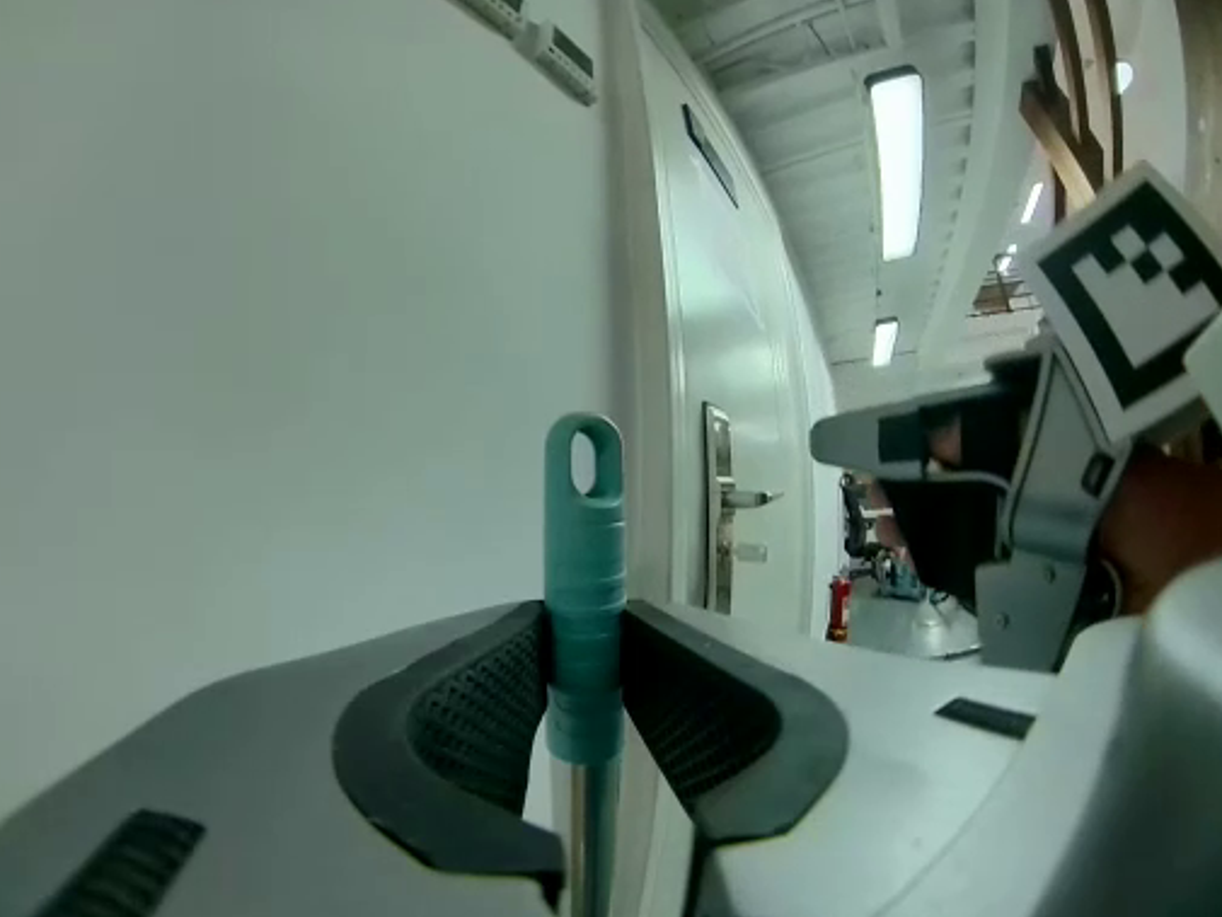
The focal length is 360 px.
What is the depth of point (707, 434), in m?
0.481
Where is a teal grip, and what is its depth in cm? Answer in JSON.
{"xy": [584, 528], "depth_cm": 9.3}
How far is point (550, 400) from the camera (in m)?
0.254
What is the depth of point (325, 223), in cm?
14.1
